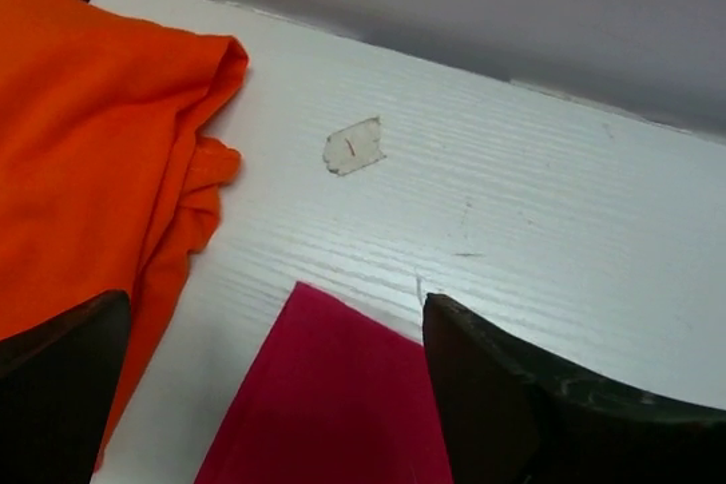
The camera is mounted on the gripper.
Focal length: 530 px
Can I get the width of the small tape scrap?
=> Approximately 2.7 cm.
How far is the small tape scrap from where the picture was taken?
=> I'd estimate 23.7 cm.
